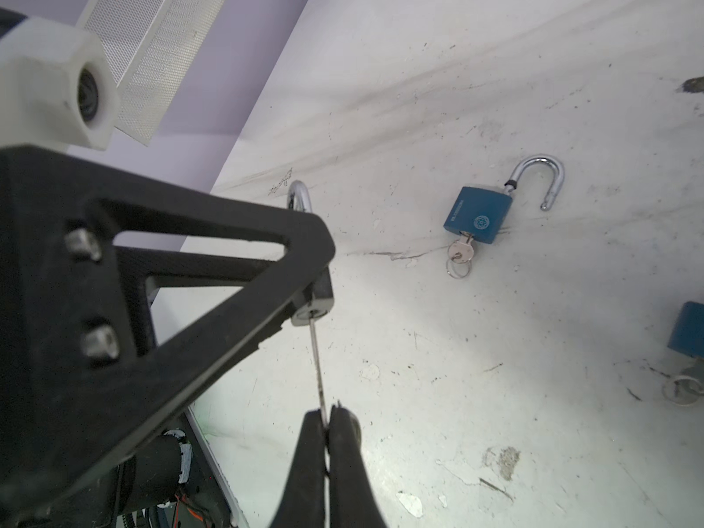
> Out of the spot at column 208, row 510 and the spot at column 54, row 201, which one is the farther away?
the spot at column 208, row 510
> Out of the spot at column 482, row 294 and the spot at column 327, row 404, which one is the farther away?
the spot at column 327, row 404
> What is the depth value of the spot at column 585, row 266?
8.0 inches
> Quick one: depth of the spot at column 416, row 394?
9.1 inches
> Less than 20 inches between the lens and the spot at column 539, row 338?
yes
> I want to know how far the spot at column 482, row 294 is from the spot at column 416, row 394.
3.4 inches
